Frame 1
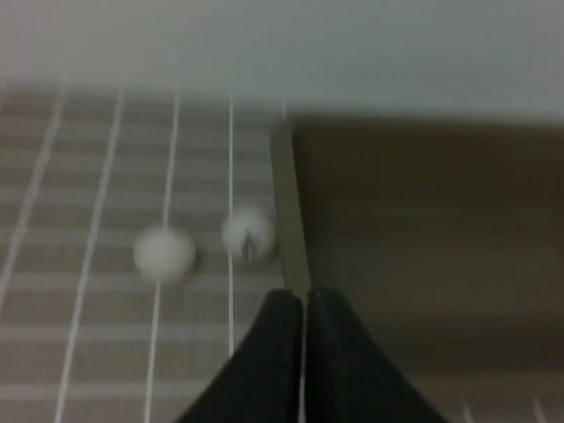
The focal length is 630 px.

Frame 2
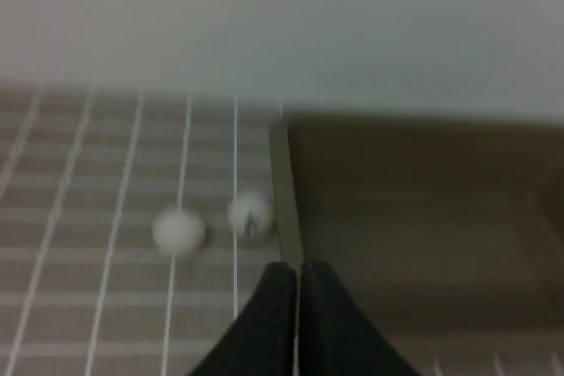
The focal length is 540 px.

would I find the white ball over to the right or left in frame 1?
left
